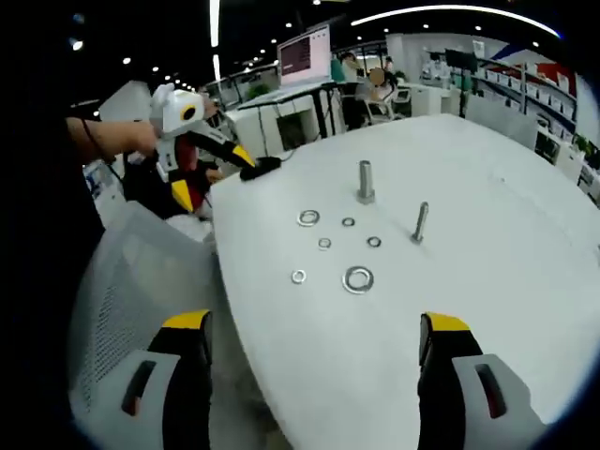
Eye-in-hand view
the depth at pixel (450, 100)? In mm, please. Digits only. 2027
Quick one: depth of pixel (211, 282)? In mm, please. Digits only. 256
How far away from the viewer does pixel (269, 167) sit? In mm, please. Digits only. 459
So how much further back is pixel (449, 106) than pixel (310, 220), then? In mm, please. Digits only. 1789
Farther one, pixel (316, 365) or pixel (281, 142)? pixel (281, 142)
